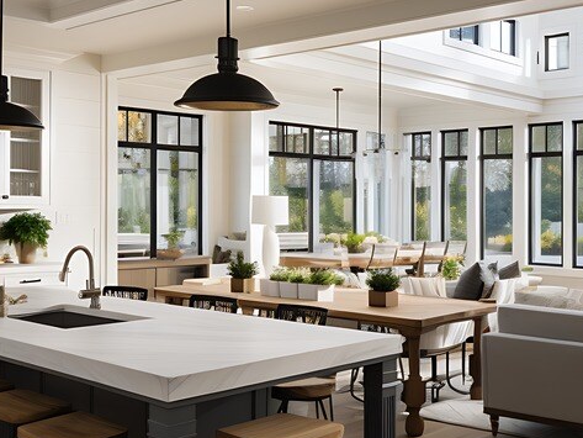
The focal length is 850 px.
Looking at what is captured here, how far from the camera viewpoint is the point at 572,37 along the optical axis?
39.4ft

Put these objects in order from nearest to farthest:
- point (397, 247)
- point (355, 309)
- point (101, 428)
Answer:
point (101, 428) → point (355, 309) → point (397, 247)

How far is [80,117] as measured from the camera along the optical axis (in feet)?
27.6

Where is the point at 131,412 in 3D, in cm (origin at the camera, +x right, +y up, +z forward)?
(-66, -80, 356)

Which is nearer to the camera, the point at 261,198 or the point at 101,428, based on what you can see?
the point at 101,428

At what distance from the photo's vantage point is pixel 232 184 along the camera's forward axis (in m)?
12.0

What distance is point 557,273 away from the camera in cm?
1204

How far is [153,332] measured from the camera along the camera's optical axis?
3.84 m

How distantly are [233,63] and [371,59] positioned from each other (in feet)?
18.3

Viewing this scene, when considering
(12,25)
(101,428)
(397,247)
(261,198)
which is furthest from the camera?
(397,247)

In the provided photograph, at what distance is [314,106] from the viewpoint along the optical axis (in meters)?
12.7

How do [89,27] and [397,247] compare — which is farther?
[397,247]

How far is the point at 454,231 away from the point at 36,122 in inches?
366

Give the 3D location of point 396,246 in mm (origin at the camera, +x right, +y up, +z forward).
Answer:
(1455, -375, 11646)

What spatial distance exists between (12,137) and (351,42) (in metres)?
3.24

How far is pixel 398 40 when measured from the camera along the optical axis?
9837 mm

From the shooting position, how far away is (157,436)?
2.83m

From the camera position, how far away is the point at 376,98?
42.0 ft

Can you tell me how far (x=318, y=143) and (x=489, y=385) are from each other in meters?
8.09

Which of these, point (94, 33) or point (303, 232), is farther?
point (303, 232)

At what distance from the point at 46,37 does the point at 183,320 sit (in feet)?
13.5

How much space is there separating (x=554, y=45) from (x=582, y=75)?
0.72 meters

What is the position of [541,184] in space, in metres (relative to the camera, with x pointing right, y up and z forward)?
(3.80, 0.53, 12.62)
